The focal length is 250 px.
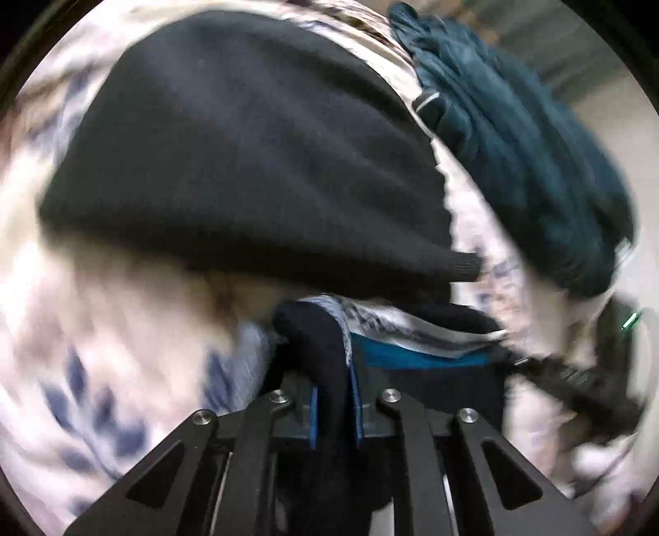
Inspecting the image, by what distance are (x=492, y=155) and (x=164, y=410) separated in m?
0.459

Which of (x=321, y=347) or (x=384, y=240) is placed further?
(x=384, y=240)

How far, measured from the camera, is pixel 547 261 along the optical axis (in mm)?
304

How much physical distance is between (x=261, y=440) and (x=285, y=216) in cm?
7.8

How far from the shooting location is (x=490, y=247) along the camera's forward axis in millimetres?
305

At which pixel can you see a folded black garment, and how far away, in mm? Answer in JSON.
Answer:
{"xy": [246, 156], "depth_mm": 90}

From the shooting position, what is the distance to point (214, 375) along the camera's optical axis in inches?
4.64

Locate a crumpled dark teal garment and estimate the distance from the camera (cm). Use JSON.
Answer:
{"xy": [514, 139], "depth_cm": 27.4}

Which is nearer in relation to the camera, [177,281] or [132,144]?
[132,144]

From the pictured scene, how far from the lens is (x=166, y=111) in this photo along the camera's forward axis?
0.073 m

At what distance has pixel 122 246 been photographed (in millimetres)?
108

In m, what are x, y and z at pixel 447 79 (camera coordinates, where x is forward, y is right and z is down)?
(0.318, 0.206, -0.354)

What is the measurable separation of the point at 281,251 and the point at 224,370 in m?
0.073

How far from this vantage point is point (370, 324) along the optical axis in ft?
0.366

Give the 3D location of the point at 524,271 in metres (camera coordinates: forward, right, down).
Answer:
(0.352, 0.334, -0.012)

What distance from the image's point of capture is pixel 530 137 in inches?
9.96

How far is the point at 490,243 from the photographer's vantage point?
1.009 ft

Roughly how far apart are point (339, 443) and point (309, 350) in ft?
0.116
